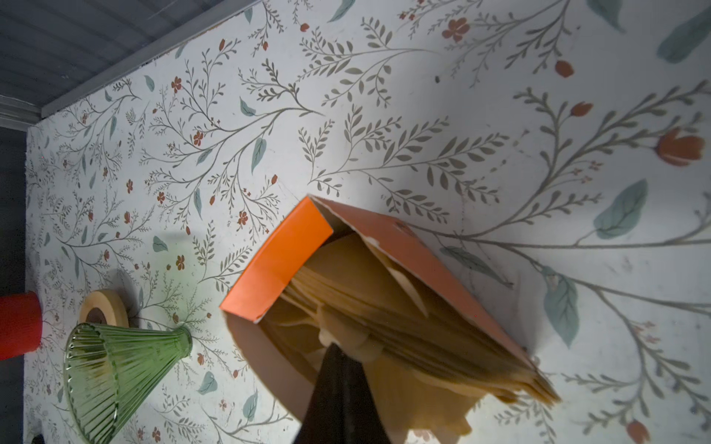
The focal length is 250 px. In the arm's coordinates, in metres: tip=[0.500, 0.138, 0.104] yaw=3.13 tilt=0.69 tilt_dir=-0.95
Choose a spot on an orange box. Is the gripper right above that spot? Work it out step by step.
Orange box: at (285, 256)
Spot straight below the gripper: (340, 358)
Offset right in the picture ~ -0.011 m
Offset up in the picture ~ 0.038 m
Picture right, in the arm's axes = (cos(yaw), sin(yaw)) = (cos(3.13), sin(3.13)) = (-1.000, 0.012)
Picture up, in the arm's axes = (-sin(yaw), cos(yaw)) = (-0.012, -1.000)
Move = offset right * picture right + offset up * picture up = -0.011 * (-1.000, 0.012) + 0.038 * (-0.012, -1.000) = (0.011, -0.038) m
Target = tip + move = (0.500, 0.138) + (0.011, -0.038) = (0.511, 0.100) m
Distance to move = sqrt(0.011**2 + (-0.038)**2) = 0.040 m
Lined up (within 0.02 m)? 0.040 >= 0.02, so no
